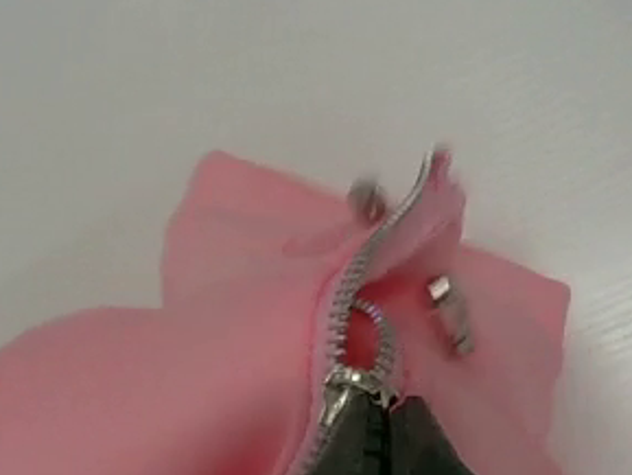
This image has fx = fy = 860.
Question: So how far away from us is the surface at (29, 257) in this picture? A rough figure will do.
Answer: Roughly 18 in from the viewpoint.

Question: At what distance from the camera does the surface at (294, 174) appear? A rough figure will do.
Answer: Roughly 16 in.

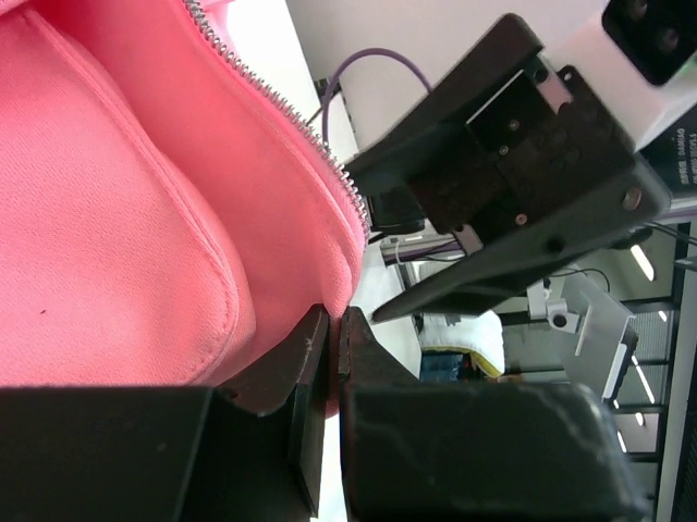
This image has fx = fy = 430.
Question: So how far away from us is the surface at (118, 158) in this picture? A rough figure will do.
Answer: Roughly 7 in from the viewpoint.

Question: At what distance from the camera does the surface at (181, 41) appear? A rough figure will do.
Answer: Roughly 6 in.

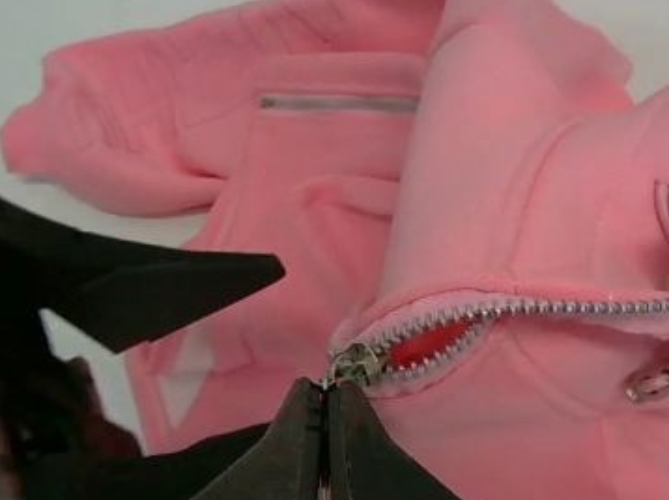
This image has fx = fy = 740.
Question: So how far away from us is the surface at (234, 258) in this picture? A rough figure will do.
Answer: Roughly 11 in from the viewpoint.

Question: At what distance from the camera does the surface at (296, 25) appear? A rough figure will do.
Answer: Roughly 19 in.

